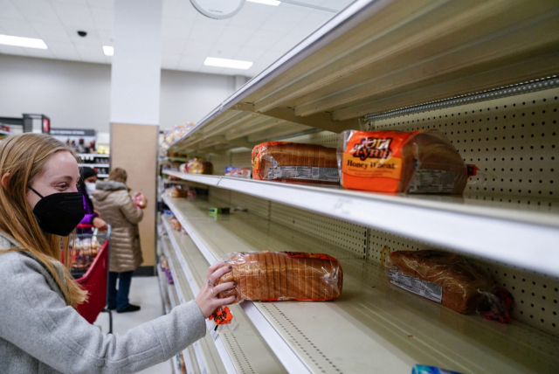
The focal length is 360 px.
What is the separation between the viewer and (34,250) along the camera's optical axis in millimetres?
1122

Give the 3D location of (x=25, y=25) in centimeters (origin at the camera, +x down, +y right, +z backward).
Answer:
(-331, -521, -730)

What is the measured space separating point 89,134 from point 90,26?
8.84 ft

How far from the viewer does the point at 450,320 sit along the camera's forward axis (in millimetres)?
996

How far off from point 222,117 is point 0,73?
10.3m

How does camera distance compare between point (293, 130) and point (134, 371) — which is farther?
point (293, 130)

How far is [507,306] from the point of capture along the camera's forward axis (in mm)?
1015

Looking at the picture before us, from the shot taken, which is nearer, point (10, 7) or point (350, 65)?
point (350, 65)

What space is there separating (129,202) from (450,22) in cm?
413

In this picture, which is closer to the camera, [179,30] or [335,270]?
[335,270]

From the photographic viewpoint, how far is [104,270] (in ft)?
9.38

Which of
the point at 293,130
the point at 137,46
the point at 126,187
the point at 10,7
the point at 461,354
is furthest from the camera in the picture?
the point at 10,7

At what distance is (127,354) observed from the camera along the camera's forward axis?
1.06 m

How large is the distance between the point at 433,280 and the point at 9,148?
1.44 meters

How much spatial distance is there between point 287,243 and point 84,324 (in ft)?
3.62

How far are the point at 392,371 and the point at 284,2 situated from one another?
613cm

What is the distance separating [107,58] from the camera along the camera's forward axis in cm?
948

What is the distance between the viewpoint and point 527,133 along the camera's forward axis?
103cm

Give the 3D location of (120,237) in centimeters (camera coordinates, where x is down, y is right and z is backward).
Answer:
(60, -191, -425)

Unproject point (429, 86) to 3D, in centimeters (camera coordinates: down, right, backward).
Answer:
(-33, 49, -116)

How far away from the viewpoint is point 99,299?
2.65 meters

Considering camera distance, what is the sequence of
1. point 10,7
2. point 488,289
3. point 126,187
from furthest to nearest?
point 10,7 → point 126,187 → point 488,289

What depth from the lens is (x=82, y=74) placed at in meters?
9.91
